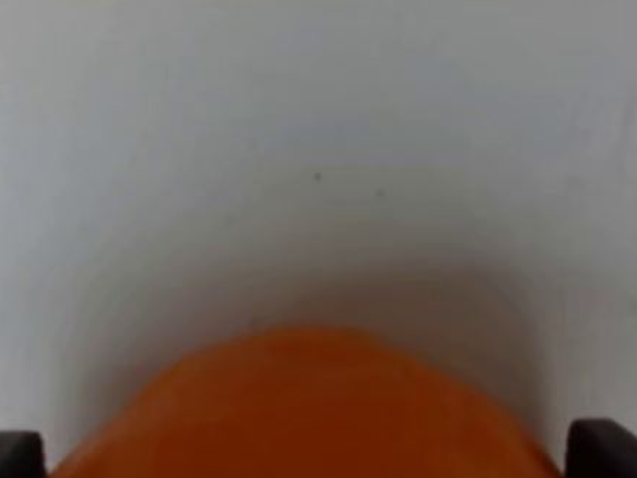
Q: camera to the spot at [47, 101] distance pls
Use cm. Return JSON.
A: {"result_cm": 11.8}
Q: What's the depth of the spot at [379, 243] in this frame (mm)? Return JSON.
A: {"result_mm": 129}
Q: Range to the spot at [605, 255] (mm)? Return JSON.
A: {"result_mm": 132}
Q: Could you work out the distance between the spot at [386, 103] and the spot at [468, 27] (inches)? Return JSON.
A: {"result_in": 0.6}
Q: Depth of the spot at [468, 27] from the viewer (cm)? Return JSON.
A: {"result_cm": 12.2}
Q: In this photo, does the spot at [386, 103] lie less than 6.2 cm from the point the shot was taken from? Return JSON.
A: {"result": false}
